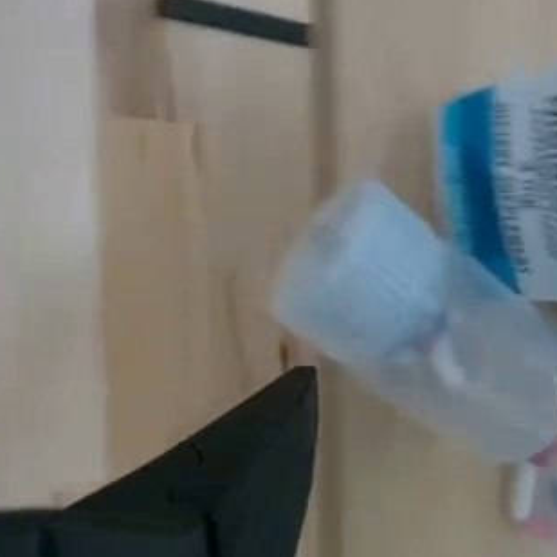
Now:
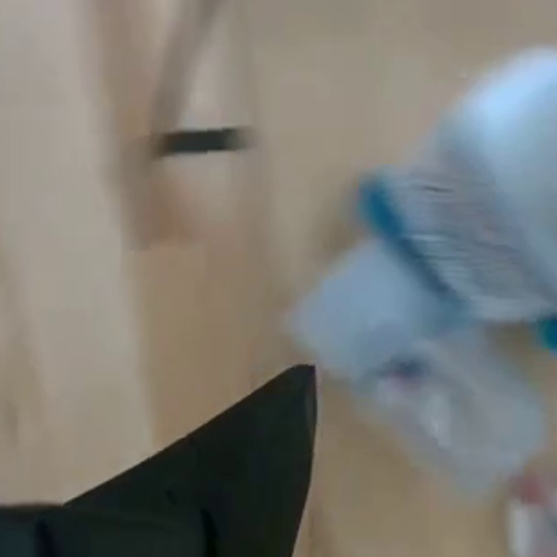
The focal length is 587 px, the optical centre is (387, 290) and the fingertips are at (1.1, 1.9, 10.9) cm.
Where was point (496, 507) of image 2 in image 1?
[502, 471]
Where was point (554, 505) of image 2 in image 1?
[554, 470]
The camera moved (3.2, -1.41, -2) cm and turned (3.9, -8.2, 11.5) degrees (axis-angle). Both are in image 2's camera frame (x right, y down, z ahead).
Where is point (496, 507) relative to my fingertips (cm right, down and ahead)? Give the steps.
Match in image 1: (502, 471)
Lens distortion: small
Without the rotation = (502, 471) rotated by (-3.9, 8.2, -11.5) degrees = (637, 487)
Disparity in x = 637 - 496 = 141 px
Pixels from centre = 637 - 387 = 250 px
Depth = (focal length * move right - pixels from centre * move ahead) / disparity = (587 * 3.2 - 250 * (-2)) / 141 = (1878.4 - (-500)) / 141 = 2378.4 / 141 = 16.9 cm
Right of the camera = (x - centre x) * depth / focal length = (496 - 387) * 16.9 / 587 = 3.1 cm
Down from the camera = (y - centre y) * depth / focal length = (507 - 290) * 16.9 / 587 = 6.2 cm
Offset = (right, down, depth) - fingertips = (3.1, 6.2, 16.9) - (1.1, 1.9, 10.9) = (2.0, 4.3, 6.0) cm
Between the fingers? no
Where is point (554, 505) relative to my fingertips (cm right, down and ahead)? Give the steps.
Match in image 1: (554, 470)
Lens distortion: small
Without the rotation = (554, 470) rotated by (-3.9, 8.2, -11.5) degrees = (694, 477)
Disparity in x = 694 - 554 = 140 px
Pixels from centre = 694 - 387 = 307 px
Depth = (focal length * move right - pixels from centre * move ahead) / disparity = (587 * 3.2 - 307 * (-2)) / 140 = (1878.4 - (-614)) / 140 = 2492.4 / 140 = 17.8 cm
Right of the camera = (x - centre x) * depth / focal length = (554 - 387) * 17.8 / 587 = 5.1 cm
Down from the camera = (y - centre y) * depth / focal length = (505 - 290) * 17.8 / 587 = 6.5 cm
Offset = (right, down, depth) - fingertips = (5.1, 6.5, 17.8) - (1.1, 1.9, 10.9) = (4.0, 4.6, 6.9) cm
Between the fingers? no
